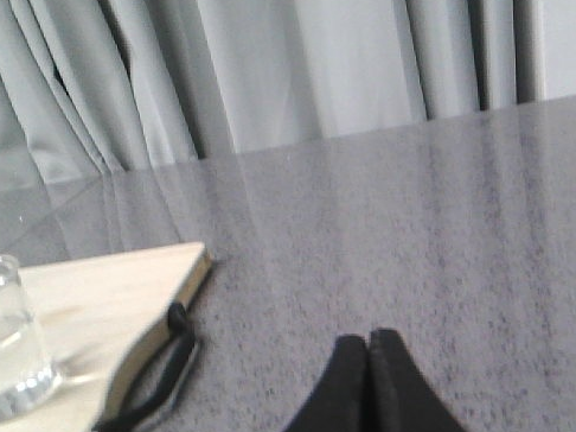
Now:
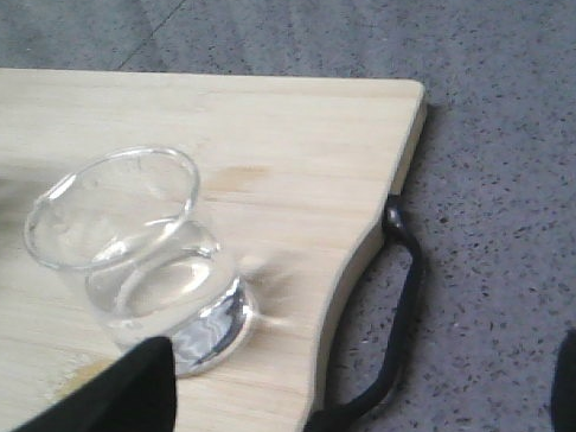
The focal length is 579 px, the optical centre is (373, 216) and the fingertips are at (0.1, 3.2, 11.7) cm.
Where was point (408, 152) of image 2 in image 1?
[192, 282]
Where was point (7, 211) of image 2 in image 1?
out of view
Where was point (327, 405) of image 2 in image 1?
[116, 419]
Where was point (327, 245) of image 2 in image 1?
[122, 334]
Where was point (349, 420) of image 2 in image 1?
[131, 423]
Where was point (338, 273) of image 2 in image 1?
[129, 346]
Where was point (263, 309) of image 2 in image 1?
[69, 375]
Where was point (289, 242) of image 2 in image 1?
[93, 339]
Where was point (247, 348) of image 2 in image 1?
[54, 397]
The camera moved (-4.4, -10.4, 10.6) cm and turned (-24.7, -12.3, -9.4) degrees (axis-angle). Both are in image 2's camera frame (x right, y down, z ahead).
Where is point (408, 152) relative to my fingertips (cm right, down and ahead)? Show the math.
Same point in image 1: (192, 282)
Lens distortion: small
Corrected for the turn = (192, 282) rotated by (24.7, 12.3, 9.4) degrees = (330, 7)
Shift in y = 7 − 152 = -145 px
Pixels from centre = 7 − 216 = -209 px
Depth = (focal length × move down − pixels from centre × move ahead) ÷ shift = (579 × (-10.4) − (-209) × 10.6) ÷ (-145) = (-6021.6 − (-2215.4)) ÷ (-145) = -3806.2 ÷ (-145) = 26.2 cm
Right of the camera = (x − centre x) × depth ÷ focal length = (408 − 373) × 26.2 ÷ 579 = 1.6 cm
Down from the camera = (y − centre y) × depth ÷ focal length = (152 − 216) × 26.2 ÷ 579 = -2.9 cm
From the fingertips = (right, down, depth) − fingertips = (1.6, -2.9, 26.2) − (0.1, 3.2, 11.7) = (1.5, -6.1, 14.5) cm
Is that point where the fingertips would close? no
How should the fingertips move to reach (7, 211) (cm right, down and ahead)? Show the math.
Same point in image 1: out of view, so can't triangulate
Depth by eye ≈ 26.5 cm
Right of the camera ≈ -16.5 cm
Down from the camera ≈ -0.2 cm
From the fingertips = (right, down, depth) − fingertips = (-16.5, -0.2, 26.5) − (0.1, 3.2, 11.7) = (-16.6, -3.4, 14.8) cm
Is that point where the fingertips would close? no
